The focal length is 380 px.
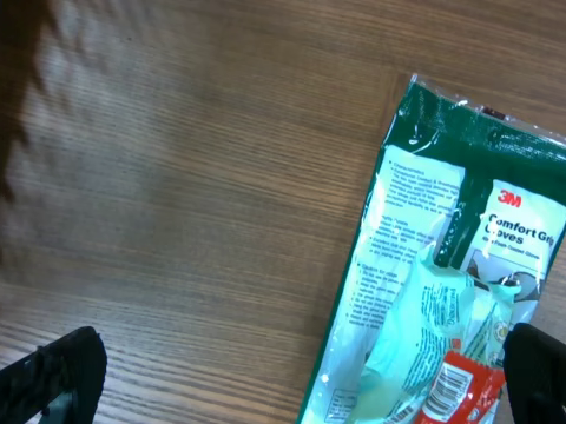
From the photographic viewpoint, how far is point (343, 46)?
246 millimetres

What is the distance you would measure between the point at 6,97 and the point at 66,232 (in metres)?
0.092

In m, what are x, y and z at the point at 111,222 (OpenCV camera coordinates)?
(-0.109, 0.006, 0.249)

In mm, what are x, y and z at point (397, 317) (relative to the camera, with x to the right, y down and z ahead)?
(68, 62, 222)

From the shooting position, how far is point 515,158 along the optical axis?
0.240 metres

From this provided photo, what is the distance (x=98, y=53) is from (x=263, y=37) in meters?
0.104

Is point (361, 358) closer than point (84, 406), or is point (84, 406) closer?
point (84, 406)

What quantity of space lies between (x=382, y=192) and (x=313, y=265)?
6.5 centimetres

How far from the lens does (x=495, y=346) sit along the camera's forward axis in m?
0.208

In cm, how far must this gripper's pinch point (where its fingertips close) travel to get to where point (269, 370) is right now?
17.3

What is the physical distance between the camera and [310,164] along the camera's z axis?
248mm

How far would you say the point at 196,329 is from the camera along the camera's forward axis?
0.252 meters

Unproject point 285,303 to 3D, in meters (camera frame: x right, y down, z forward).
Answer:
(0.002, 0.060, 0.251)

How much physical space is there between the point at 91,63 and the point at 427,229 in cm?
23.6

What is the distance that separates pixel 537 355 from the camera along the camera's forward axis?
0.255 feet

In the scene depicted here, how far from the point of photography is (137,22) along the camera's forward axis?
0.805ft

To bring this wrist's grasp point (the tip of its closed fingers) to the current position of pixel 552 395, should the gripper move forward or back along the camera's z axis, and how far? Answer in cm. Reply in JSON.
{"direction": "back", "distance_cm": 2.3}

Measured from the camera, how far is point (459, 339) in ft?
0.661

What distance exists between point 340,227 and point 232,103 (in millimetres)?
106

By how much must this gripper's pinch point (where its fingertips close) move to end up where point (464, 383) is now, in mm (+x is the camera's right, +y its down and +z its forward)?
(87, 53, 93)

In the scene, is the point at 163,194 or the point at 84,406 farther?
the point at 163,194

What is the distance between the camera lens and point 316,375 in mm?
238

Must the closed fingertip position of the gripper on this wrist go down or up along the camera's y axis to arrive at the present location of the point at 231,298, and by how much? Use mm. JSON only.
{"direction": "down", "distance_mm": 22}

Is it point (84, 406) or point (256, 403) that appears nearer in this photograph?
point (84, 406)

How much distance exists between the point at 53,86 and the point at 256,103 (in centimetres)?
12.7
